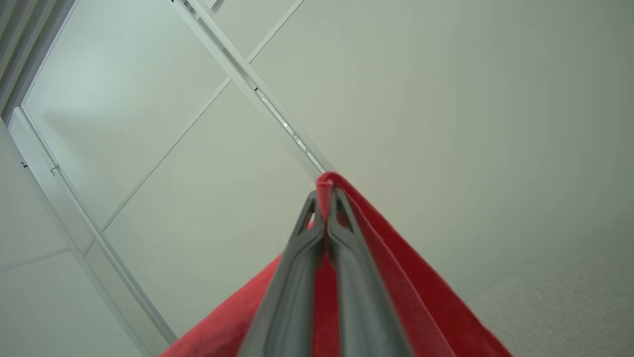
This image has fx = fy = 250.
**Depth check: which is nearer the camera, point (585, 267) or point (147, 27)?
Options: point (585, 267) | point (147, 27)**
point (585, 267)

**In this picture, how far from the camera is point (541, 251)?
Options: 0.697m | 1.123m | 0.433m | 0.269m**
0.697m

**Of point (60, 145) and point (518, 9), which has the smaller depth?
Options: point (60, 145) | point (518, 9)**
point (518, 9)

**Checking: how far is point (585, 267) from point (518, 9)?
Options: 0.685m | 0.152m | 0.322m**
0.685m

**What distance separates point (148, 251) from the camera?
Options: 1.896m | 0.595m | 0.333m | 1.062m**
1.062m

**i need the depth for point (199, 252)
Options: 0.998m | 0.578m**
0.998m

